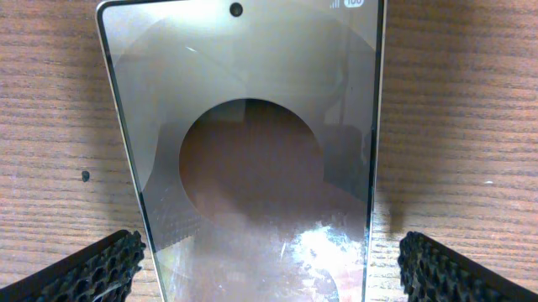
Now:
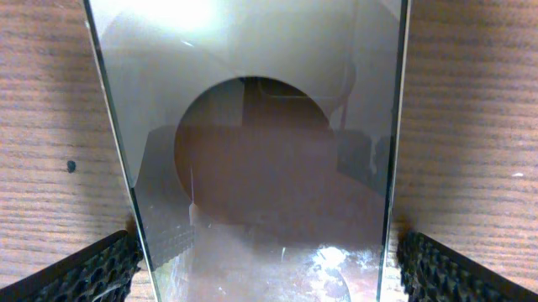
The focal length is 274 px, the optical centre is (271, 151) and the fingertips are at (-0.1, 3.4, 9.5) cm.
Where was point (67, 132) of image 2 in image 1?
[83, 145]
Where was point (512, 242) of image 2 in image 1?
[485, 242]
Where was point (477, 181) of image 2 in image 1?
[451, 188]
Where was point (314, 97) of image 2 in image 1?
[304, 114]
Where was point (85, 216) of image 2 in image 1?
[97, 221]
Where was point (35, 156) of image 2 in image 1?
[53, 167]
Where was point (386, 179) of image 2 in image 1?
[367, 187]
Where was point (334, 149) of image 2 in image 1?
[319, 161]
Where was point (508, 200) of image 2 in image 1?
[480, 205]
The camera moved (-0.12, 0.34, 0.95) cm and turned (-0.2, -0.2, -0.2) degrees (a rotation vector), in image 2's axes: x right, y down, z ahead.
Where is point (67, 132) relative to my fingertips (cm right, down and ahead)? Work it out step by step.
In image 1: (83, 145)
Lens distortion: small
With the camera's turn undone = (83, 145) rotated by (0.2, 0.2, 0.2) degrees = (84, 143)
Parallax in x = 84 - 67 = 17 px
Pixels from centre = 84 - 271 = -187 px
Depth = (focal length · move right - pixels from centre · move ahead) / parallax = (274 · (-0.12) - (-187) · 0.95) / 17 = (-32.88 - (-177.65)) / 17 = 144.77 / 17 = 8.5 cm
Right of the camera = (x - centre x) · depth / focal length = (67 - 271) · 8.5 / 274 = -6.3 cm
Down from the camera = (y - centre y) · depth / focal length = (132 - 151) · 8.5 / 274 = -0.6 cm
Offset = (right, down, depth) - fingertips = (-6.3, -0.6, 8.5) - (-0.1, 3.4, 9.5) = (-6.2, -4.0, -1.0) cm
Is that point where the fingertips would close? no
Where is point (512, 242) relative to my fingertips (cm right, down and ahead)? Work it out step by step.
In image 1: (485, 242)
Lens distortion: small
With the camera's turn undone = (485, 242) rotated by (0.2, 0.2, 0.2) degrees = (486, 242)
Parallax in x = 486 - 512 = -26 px
Pixels from centre = 486 - 271 = 215 px
Depth = (focal length · move right - pixels from centre · move ahead) / parallax = (274 · (-0.12) - 215 · 0.95) / (-26) = (-32.88 - 204.25) / (-26) = -237.13 / (-26) = 9.1 cm
Right of the camera = (x - centre x) · depth / focal length = (512 - 271) · 9.1 / 274 = 8.0 cm
Down from the camera = (y - centre y) · depth / focal length = (242 - 151) · 9.1 / 274 = 3.0 cm
Offset = (right, down, depth) - fingertips = (8.0, 3.0, 9.1) - (-0.1, 3.4, 9.5) = (8.1, -0.4, -0.4) cm
Is that point where the fingertips would close? no
